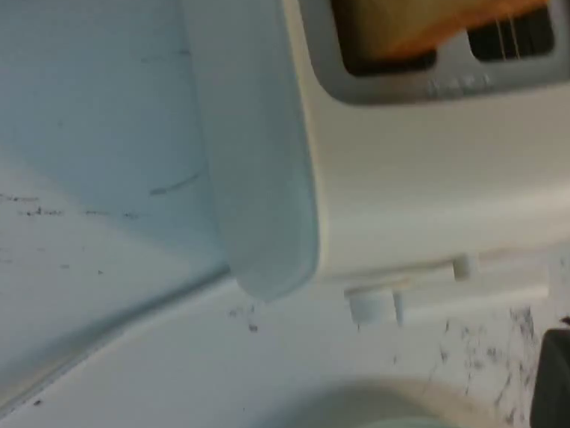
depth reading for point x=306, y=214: 19.7 centimeters
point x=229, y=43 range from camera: 25.8 centimeters
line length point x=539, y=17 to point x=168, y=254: 21.0 centimeters
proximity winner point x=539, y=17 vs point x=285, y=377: point x=539, y=17
